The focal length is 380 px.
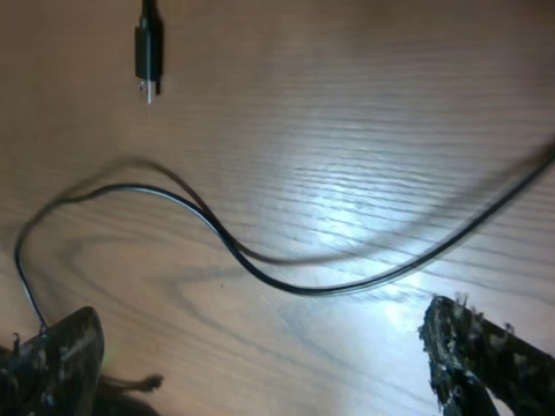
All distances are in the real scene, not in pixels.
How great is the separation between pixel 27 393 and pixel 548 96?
0.189 meters

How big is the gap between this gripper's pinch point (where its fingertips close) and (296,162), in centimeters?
12.2

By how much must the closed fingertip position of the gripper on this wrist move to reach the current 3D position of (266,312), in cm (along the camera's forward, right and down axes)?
(15.6, -0.1, 3.5)

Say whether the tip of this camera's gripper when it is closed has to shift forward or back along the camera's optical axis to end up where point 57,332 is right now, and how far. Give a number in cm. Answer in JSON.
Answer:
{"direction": "back", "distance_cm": 1.7}

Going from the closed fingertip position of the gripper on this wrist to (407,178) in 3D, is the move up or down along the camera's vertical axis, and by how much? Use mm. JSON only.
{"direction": "up", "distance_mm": 49}

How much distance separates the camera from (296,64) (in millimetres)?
181

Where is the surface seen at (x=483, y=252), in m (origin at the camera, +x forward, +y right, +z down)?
(0.183, 0.097, 0.021)

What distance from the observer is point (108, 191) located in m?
0.262

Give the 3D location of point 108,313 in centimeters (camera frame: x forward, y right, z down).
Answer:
(32.2, -15.0, 9.4)

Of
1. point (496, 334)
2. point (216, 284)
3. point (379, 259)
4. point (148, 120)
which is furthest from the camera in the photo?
point (216, 284)

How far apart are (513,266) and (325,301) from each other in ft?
0.323

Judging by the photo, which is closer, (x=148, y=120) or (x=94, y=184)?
(x=148, y=120)

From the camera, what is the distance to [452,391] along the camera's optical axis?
3.40 inches

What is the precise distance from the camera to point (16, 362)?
0.065 metres

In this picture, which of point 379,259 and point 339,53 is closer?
point 339,53

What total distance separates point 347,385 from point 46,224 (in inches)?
10.57

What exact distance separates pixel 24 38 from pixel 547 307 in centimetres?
33.9

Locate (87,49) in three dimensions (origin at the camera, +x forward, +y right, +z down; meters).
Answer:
(0.221, -0.117, -0.098)

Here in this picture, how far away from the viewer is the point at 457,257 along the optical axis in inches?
7.43

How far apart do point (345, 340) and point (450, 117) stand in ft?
0.469

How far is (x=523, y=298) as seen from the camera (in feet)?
0.607

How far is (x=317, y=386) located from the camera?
259mm

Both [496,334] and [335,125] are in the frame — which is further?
[335,125]

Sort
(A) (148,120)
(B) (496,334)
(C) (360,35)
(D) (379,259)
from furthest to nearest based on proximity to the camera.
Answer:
(A) (148,120) → (D) (379,259) → (C) (360,35) → (B) (496,334)

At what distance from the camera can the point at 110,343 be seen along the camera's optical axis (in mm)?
339

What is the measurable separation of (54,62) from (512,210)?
0.903ft

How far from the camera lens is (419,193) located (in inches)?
7.23
